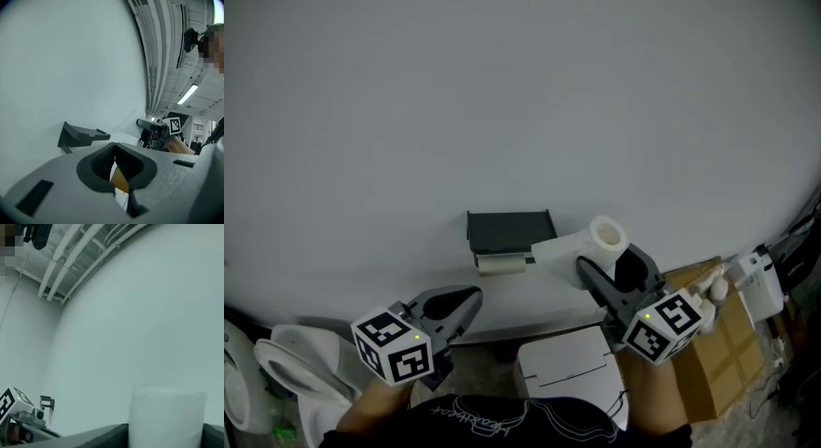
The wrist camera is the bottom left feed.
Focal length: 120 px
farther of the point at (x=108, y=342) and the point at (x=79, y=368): The point at (x=79, y=368)
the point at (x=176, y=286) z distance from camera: 38.4 centimetres
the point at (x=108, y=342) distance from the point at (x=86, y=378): 21.4 centimetres
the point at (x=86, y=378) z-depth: 62.9 centimetres
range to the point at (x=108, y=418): 39.5 centimetres
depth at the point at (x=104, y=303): 83.1 centimetres
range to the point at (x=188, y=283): 35.0 centimetres
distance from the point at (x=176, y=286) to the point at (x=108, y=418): 51.3 centimetres
